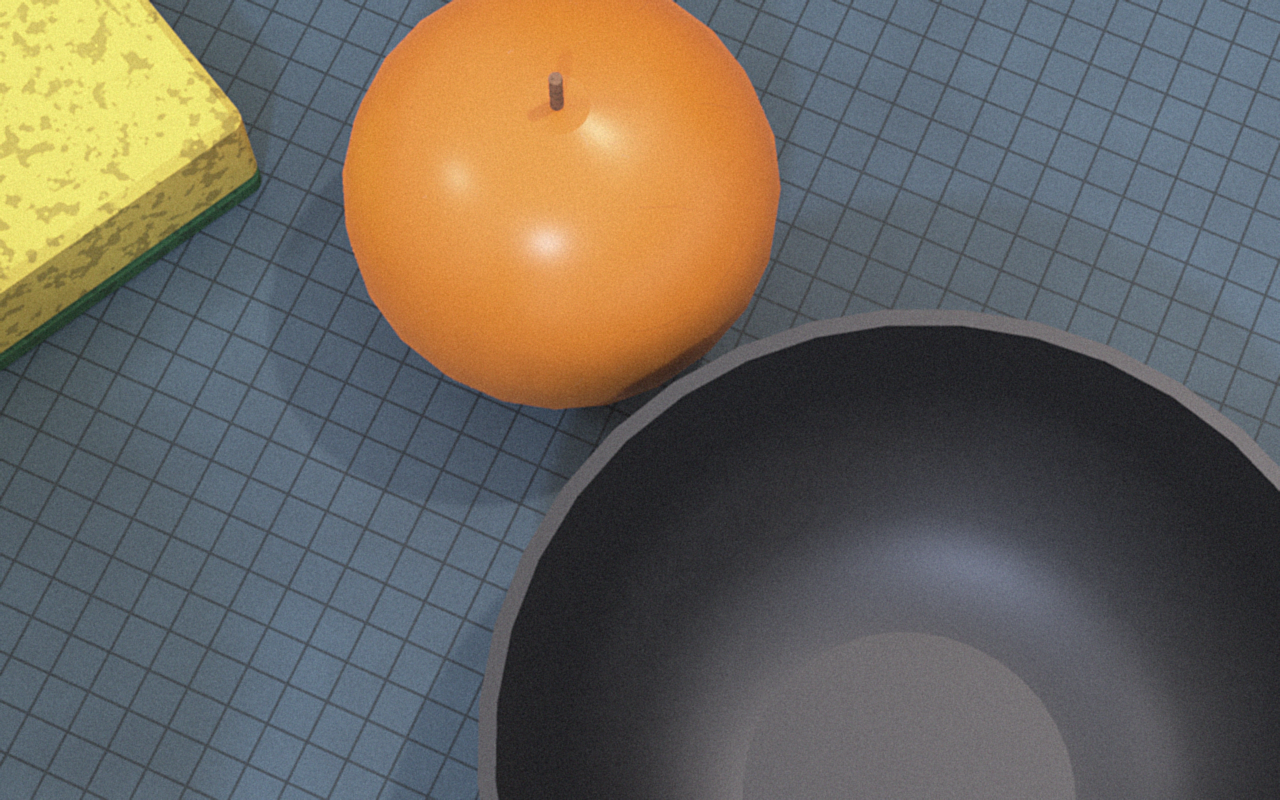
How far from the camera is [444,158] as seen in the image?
43.6 cm

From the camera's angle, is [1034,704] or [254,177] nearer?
[1034,704]

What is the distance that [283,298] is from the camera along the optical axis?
50.3 centimetres

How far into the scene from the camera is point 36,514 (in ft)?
1.601

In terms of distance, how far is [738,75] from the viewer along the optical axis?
17.99 inches

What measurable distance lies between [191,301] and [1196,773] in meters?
0.216

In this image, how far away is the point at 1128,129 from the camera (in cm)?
51.6

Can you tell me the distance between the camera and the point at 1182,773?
1.513 ft

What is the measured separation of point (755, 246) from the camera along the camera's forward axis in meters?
0.454

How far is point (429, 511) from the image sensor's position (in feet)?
1.603

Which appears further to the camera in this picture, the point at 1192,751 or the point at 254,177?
the point at 254,177

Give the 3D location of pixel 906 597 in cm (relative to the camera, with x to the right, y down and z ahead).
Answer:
(5.1, 3.8, 47.8)

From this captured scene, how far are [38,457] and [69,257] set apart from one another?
42 millimetres

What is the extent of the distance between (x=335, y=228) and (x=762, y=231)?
0.099m

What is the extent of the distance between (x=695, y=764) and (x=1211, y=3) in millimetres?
196

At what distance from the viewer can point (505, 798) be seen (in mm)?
421

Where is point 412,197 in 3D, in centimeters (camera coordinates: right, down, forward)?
(-4.0, -3.6, 43.9)

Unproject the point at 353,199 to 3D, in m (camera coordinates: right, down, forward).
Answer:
(-0.052, -0.036, 0.453)

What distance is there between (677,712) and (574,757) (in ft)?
0.089

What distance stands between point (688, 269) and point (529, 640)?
0.232 feet
